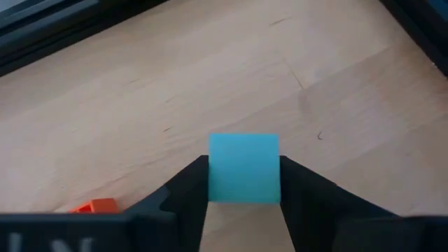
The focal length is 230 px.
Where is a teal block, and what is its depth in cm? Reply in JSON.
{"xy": [243, 153], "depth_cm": 9.7}
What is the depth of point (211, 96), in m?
0.13
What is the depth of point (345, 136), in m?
0.12
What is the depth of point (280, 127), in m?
0.13
